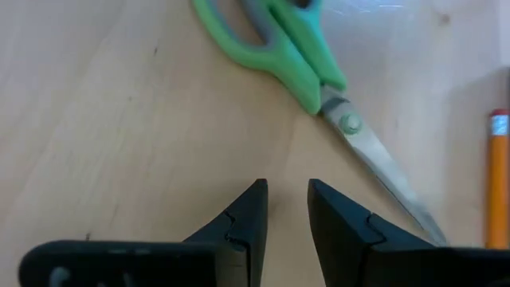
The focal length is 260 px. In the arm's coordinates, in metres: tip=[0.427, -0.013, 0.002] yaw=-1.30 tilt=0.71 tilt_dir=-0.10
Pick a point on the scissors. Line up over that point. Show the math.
Scissors: at (292, 56)
Spot straight below the gripper: (273, 193)
Gap right in the picture: about 0.006 m
Gap up in the picture: about 0.064 m
Picture right, in the arm's axes = (cos(yaw), sin(yaw)) = (cos(-1.30), sin(-1.30)) = (0.267, -0.964)
Picture up, in the arm's axes = (-sin(yaw), cos(yaw)) = (0.964, 0.267)
Move = gap right * picture right + gap up * picture up = 0.006 * (0.267, -0.964) + 0.064 * (0.964, 0.267) = (0.063, 0.011) m
Goal = tip + move = (0.427, -0.013) + (0.063, 0.011) = (0.490, -0.002) m
Distance to move = sqrt(0.063^2 + 0.011^2) = 0.064 m
Lined up before moving (within 0.02 m)? 0.064 >= 0.02, so no
